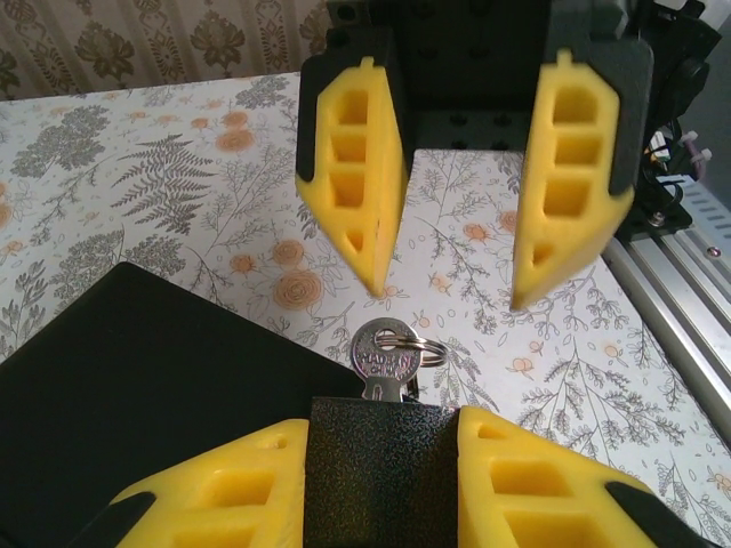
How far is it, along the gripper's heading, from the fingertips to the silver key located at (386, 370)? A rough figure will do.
0.01 metres
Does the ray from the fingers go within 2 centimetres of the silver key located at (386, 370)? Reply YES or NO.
YES
